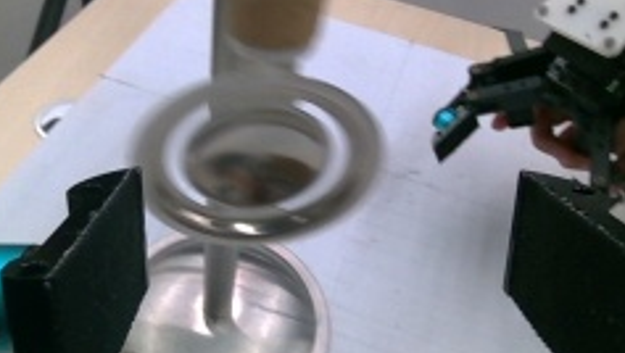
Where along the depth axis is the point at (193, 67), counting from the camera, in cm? Roughly 53.9cm.
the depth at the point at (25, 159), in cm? Roughly 45.1cm.
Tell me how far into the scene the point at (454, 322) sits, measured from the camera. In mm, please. Roughly 405mm.
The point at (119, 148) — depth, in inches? Roughly 18.1in.
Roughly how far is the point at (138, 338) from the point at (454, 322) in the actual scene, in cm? Roughly 21.5cm.
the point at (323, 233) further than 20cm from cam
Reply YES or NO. YES.
